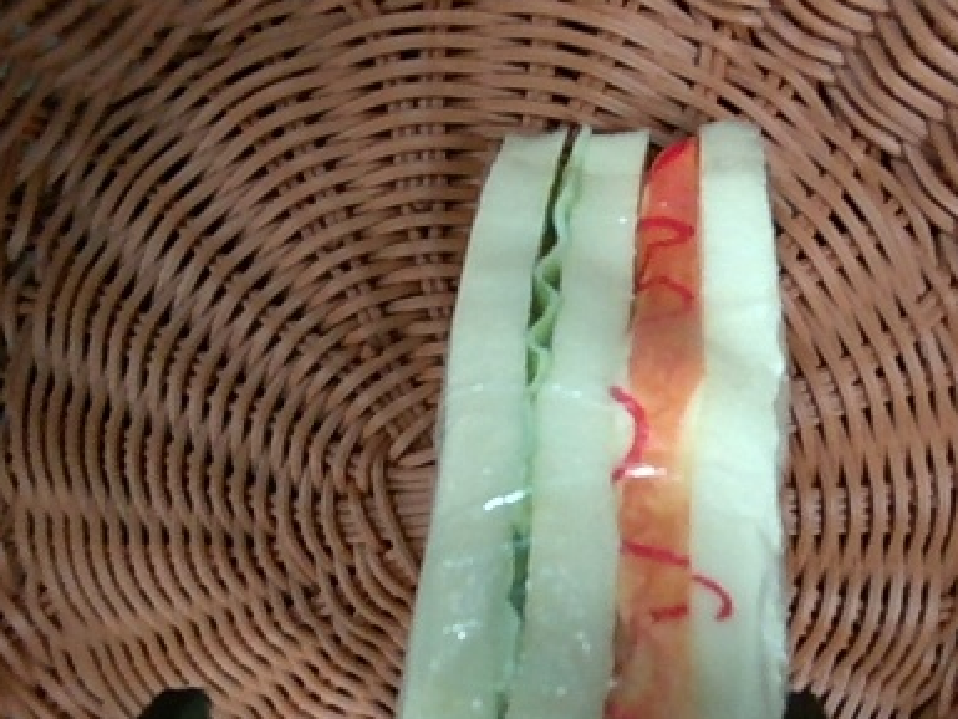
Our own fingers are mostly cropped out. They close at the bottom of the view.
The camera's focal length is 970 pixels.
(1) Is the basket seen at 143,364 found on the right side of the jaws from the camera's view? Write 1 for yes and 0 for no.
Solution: 0
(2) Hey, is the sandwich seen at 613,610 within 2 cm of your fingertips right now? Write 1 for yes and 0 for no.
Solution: 0
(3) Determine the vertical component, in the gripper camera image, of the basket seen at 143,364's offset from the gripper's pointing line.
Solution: 5.1 cm up
